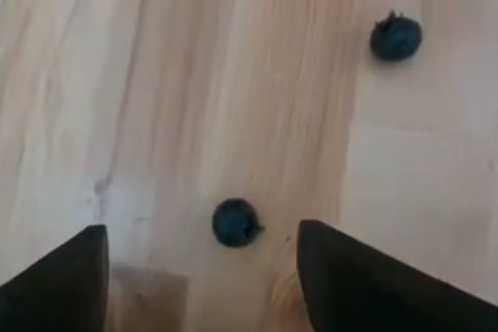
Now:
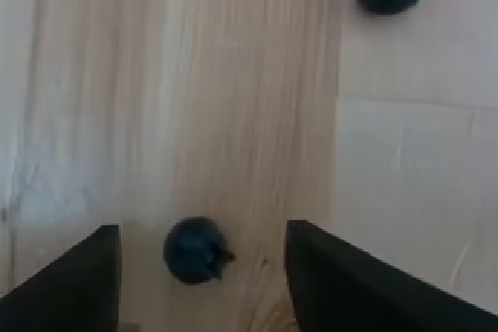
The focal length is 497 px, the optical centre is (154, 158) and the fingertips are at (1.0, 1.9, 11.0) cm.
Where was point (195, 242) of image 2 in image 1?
[235, 216]
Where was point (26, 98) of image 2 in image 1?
[121, 107]
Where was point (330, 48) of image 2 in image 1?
[349, 84]
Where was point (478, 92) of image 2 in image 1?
[464, 126]
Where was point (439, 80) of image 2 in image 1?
[432, 114]
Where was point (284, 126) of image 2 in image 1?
[310, 139]
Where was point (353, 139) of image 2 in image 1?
[364, 154]
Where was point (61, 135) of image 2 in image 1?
[144, 135]
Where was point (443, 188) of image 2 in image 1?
[434, 198]
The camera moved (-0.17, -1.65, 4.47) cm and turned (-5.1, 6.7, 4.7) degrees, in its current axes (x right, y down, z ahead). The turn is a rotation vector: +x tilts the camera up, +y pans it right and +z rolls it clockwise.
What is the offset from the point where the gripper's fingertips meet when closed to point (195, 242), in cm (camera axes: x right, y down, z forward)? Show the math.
In image 1: (235, 216)
Lens distortion: small
Corrected for the turn = (235, 216) rotated by (5.1, -6.7, -4.7) degrees = (179, 167)
Disparity in y = 167 - 242 = -75 px
Pixels from centre = 167 - 158 = 9 px
Depth = (focal length × move down - pixels from centre × move ahead) / disparity = (497 × (-1.65) - 9 × 4.47) / (-75) = (-820.05 - 40.23) / (-75) = -860.28 / (-75) = 11.5 cm
Right of the camera = (x - centre x) × depth / focal length = (195 - 154) × 11.5 / 497 = 0.9 cm
Down from the camera = (y - centre y) × depth / focal length = (242 - 158) × 11.5 / 497 = 1.9 cm
Offset = (right, down, depth) - fingertips = (0.9, 1.9, 11.5) - (1.0, 1.9, 11.0) = (-0.1, 0.0, 0.5) cm
Would closing now pinch that exact spot? yes
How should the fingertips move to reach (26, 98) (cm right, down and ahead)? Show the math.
In image 1: (121, 107)
Lens distortion: small
Corrected for the turn = (121, 107) rotated by (5.1, -6.7, -4.7) degrees = (55, 66)
Disparity in y = 66 - 98 = -32 px
Pixels from centre = 66 - 158 = -92 px
Depth = (focal length × move down - pixels from centre × move ahead) / disparity = (497 × (-1.65) - (-92) × 4.47) / (-32) = (-820.05 - (-411.24)) / (-32) = -408.81 / (-32) = 12.8 cm
Right of the camera = (x - centre x) × depth / focal length = (26 - 154) × 12.8 / 497 = -3.3 cm
Down from the camera = (y - centre y) × depth / focal length = (98 - 158) × 12.8 / 497 = -1.5 cm
Offset = (right, down, depth) - fingertips = (-3.3, -1.5, 12.8) - (1.0, 1.9, 11.0) = (-4.3, -3.4, 1.8) cm
Would closing now pinch that exact spot? no
